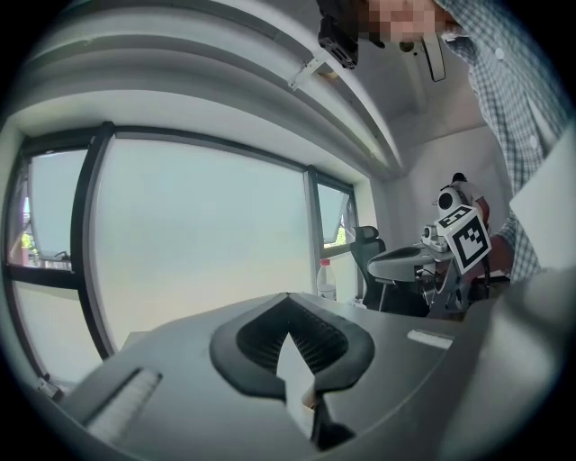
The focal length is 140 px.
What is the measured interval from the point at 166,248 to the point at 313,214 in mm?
1157

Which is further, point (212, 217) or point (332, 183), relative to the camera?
point (332, 183)

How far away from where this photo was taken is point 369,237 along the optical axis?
1.322 meters

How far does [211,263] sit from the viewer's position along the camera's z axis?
750mm

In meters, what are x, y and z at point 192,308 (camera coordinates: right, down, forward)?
(-0.573, 0.477, 0.636)

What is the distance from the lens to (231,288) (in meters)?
0.806

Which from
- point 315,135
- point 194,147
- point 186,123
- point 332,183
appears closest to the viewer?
point 186,123

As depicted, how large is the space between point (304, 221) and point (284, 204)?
0.267 m

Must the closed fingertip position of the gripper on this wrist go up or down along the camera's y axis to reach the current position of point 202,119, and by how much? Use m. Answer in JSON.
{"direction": "up", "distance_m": 0.688}

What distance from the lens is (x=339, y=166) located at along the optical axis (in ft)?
4.292

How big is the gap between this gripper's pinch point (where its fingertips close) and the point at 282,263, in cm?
99.7

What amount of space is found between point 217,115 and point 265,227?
2.643 feet

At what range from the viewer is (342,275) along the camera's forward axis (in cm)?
163.2

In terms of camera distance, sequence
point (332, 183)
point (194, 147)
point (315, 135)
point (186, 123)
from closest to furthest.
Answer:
point (186, 123) → point (194, 147) → point (315, 135) → point (332, 183)

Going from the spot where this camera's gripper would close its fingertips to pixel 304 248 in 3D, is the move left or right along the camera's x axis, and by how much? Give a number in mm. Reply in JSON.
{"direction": "right", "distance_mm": 142}

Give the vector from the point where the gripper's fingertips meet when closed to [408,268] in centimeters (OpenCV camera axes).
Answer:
(16.7, 0.6, 4.6)

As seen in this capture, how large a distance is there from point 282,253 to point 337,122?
4.045 ft

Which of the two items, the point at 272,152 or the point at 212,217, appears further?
the point at 272,152

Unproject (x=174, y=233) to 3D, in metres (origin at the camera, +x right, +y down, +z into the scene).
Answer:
(-0.650, 0.030, 0.636)

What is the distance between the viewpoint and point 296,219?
1231 millimetres

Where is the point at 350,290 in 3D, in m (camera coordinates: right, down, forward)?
(0.888, 0.893, 1.749)

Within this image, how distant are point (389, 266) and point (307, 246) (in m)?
1.105

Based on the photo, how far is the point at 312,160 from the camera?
3.926 feet

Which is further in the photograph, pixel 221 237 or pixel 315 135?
pixel 315 135

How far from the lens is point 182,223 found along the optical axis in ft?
2.199

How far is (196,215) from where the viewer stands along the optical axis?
72.7cm

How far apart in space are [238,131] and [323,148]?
68.8 cm
